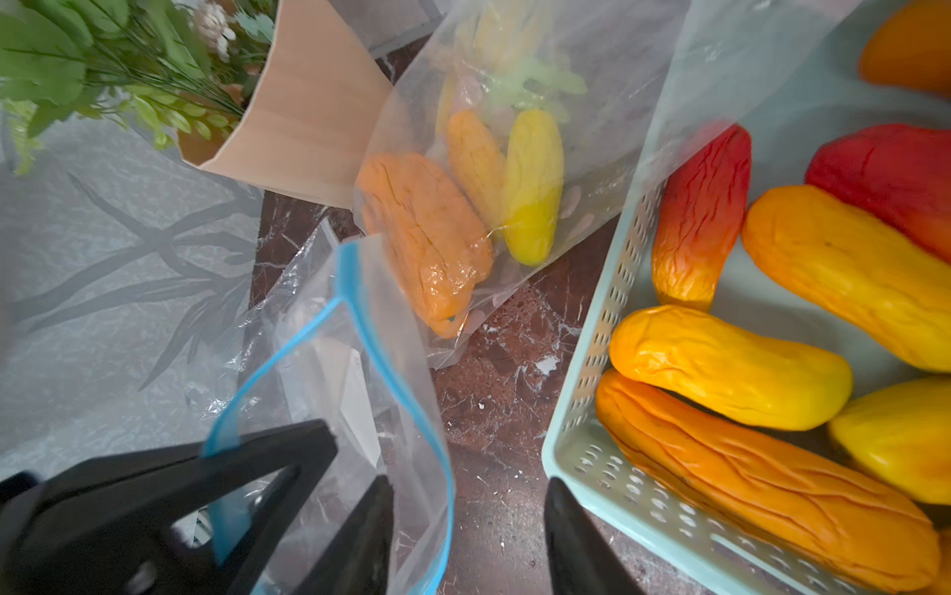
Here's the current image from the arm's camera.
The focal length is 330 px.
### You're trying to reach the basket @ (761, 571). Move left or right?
Right

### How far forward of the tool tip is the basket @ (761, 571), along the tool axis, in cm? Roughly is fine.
4 centimeters

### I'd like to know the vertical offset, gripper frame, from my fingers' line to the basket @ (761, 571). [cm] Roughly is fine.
11 centimeters down

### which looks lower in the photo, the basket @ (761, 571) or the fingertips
The basket @ (761, 571)

